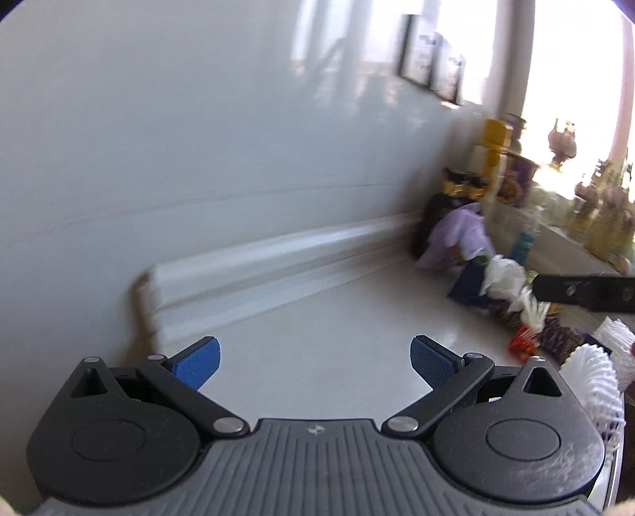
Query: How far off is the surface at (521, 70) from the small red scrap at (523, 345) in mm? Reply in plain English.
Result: Straight line: 580 millimetres.
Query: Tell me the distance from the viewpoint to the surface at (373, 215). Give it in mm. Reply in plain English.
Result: I'd say 362 millimetres.
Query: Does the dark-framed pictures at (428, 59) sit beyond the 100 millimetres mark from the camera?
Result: yes
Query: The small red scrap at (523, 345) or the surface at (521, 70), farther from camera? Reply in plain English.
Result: That's the surface at (521, 70).
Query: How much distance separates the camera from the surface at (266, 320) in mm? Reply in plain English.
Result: It's roughly 275 millimetres from the lens.
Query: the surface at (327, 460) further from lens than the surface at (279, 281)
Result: no
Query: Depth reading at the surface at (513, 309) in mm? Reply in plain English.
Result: Depth: 277 millimetres.
